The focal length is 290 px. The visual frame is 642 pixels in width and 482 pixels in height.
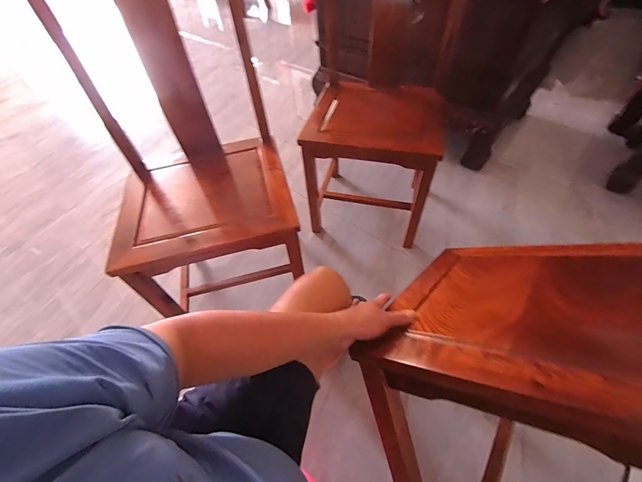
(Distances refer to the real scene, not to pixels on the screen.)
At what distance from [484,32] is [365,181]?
0.775 m

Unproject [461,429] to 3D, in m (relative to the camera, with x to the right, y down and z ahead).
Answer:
(0.381, 0.510, 0.799)

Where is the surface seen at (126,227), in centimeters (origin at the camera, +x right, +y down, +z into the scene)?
(-48.6, -3.3, 73.4)

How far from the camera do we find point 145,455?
188 mm

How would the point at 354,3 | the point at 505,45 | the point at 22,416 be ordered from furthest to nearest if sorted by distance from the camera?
1. the point at 505,45
2. the point at 354,3
3. the point at 22,416

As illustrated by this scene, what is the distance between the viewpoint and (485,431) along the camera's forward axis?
75.1cm

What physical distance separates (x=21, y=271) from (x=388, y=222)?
1672 mm

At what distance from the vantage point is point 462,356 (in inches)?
15.26

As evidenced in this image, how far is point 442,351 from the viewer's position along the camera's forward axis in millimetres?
408

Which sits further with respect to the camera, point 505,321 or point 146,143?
point 146,143

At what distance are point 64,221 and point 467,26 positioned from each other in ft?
6.808

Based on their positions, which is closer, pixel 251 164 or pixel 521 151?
pixel 251 164

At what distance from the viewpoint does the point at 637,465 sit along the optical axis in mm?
274

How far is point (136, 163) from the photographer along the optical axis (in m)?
0.882

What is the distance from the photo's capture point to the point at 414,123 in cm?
99.5

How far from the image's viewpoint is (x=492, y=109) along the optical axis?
1.321 meters

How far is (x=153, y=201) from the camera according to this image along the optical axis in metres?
0.824

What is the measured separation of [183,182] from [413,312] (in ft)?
2.399

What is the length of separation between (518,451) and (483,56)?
1445mm

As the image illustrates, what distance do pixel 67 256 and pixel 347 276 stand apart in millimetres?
1258

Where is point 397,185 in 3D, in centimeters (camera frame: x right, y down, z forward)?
(38.6, -28.0, 148.6)

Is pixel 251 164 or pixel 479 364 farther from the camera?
pixel 251 164

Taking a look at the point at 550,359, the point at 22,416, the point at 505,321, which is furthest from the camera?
the point at 505,321
